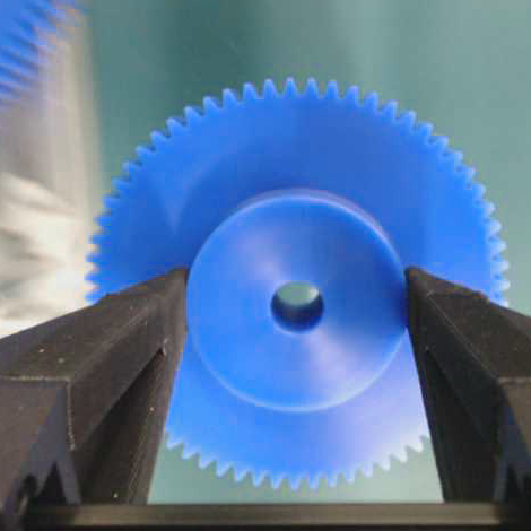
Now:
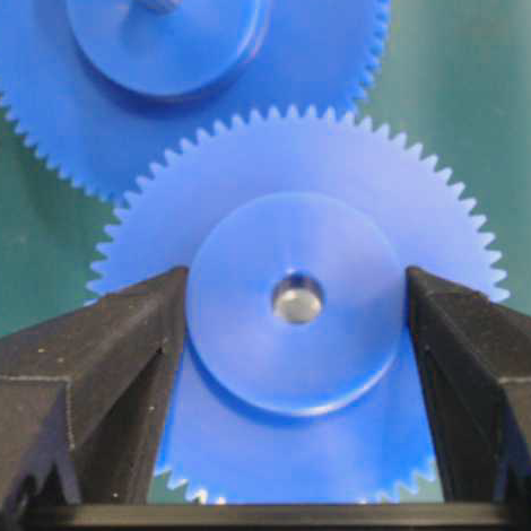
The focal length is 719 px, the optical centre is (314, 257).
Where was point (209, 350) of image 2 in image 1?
moved
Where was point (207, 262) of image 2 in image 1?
moved
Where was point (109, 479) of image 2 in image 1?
on the gripper
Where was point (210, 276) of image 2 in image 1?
moved
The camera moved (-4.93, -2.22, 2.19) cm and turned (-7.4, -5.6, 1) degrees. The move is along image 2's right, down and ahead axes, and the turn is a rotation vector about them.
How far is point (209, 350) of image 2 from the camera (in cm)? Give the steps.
Same point in image 1: it moved, so can't triangulate
Depth by eye ≈ 14.2 cm
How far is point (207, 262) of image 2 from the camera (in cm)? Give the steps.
Same point in image 1: it moved, so can't triangulate
Depth by eye ≈ 14.4 cm
